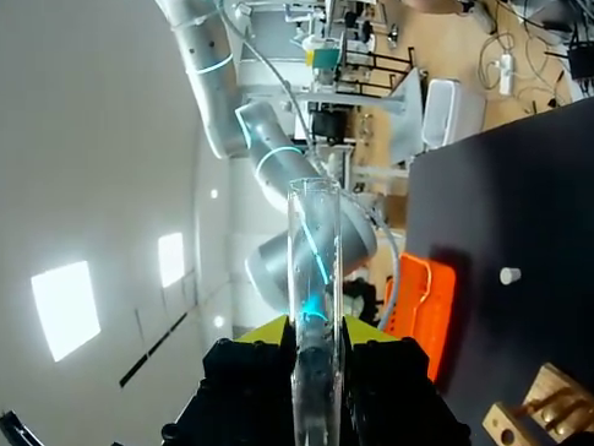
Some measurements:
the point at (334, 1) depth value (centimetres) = 210
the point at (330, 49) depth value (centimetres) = 203
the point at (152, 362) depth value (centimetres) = 223
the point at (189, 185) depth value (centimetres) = 358
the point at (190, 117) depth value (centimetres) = 335
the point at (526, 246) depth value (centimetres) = 24
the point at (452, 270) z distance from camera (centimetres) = 41
